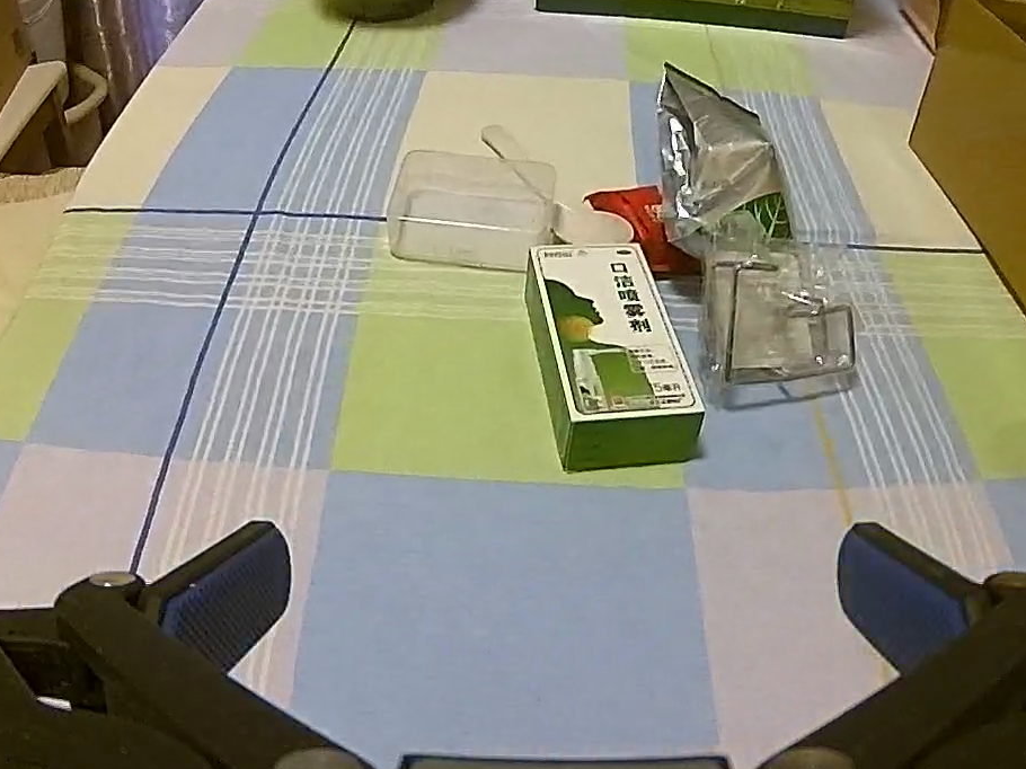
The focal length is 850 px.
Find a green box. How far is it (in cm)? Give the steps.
Pixel: (622, 395)
Edges: (541, 369), (676, 339)
Size in the image = √((676 − 541)² + (369 − 339)²) = 138 px
Actual size ≈ 6.0 cm
Depth = focal length × actual size / size in the image = 850 × 6.0 / 138 = 37.0 cm
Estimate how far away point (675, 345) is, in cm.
36.5
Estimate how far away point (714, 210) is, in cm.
41.7
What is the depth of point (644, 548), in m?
0.322
